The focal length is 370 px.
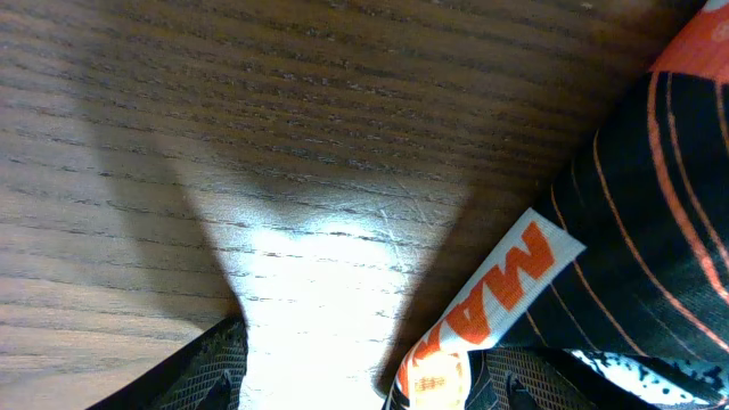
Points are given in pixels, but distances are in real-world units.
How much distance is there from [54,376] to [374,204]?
96 mm

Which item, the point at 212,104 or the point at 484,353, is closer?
the point at 212,104

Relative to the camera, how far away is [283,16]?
0.062 metres

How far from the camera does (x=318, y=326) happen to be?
99mm

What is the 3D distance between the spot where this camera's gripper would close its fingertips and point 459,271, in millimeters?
30

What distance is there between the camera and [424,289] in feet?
0.319

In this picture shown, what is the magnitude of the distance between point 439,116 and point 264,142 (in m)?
0.035

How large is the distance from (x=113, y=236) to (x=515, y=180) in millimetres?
89

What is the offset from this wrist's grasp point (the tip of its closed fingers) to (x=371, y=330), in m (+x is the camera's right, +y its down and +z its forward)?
(0.002, 0.001, 0.007)

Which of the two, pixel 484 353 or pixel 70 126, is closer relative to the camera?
pixel 70 126

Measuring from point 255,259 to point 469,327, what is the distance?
5.1cm

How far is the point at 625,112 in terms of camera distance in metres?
0.067

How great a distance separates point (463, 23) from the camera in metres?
0.066

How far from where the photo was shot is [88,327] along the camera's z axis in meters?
0.089

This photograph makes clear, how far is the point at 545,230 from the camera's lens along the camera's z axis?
0.244 ft

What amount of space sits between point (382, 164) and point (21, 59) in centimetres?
6.5

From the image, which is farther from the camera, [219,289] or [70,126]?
[219,289]

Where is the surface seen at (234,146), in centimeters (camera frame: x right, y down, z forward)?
(-2.6, -1.2, 7.2)

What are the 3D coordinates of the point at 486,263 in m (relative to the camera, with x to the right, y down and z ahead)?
(0.028, 0.013, 0.086)

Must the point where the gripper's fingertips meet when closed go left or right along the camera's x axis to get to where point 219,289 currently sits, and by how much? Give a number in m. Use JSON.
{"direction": "left", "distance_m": 0.035}

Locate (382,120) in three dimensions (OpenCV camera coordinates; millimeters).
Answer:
(3, -17, 74)

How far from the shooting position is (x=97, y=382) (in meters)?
0.099

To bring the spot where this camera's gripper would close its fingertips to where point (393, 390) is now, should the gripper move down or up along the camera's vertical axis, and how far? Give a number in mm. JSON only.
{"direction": "down", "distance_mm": 19}

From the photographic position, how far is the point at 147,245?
0.081 metres

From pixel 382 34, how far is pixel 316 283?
0.058 metres
